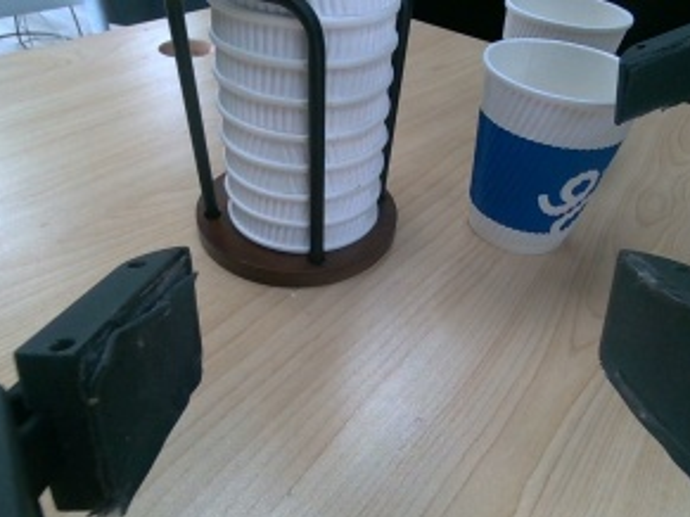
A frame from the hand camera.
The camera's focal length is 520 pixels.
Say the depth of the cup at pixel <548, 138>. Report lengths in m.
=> 0.233
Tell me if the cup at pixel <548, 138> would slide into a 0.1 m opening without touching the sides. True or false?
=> True.
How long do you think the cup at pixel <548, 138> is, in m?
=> 0.112
